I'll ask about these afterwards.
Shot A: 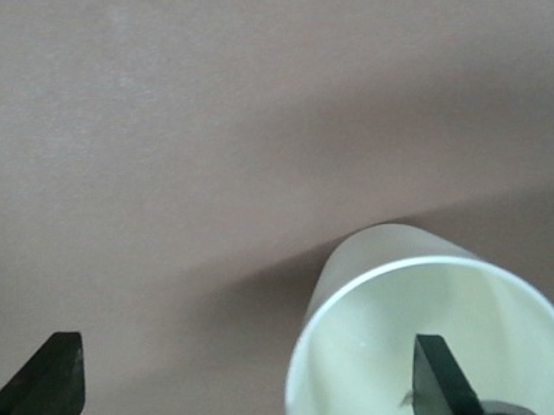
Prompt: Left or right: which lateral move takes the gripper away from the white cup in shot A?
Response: Left.

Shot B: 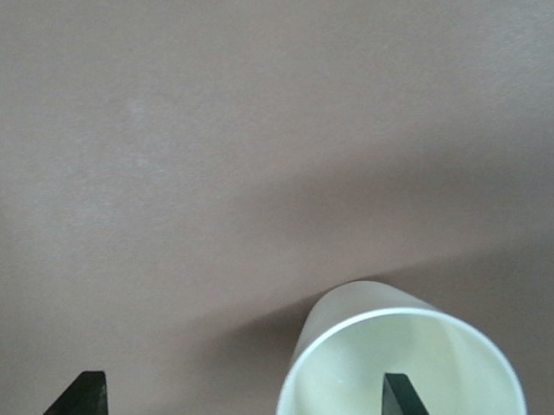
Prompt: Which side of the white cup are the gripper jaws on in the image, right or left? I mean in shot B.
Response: Left.

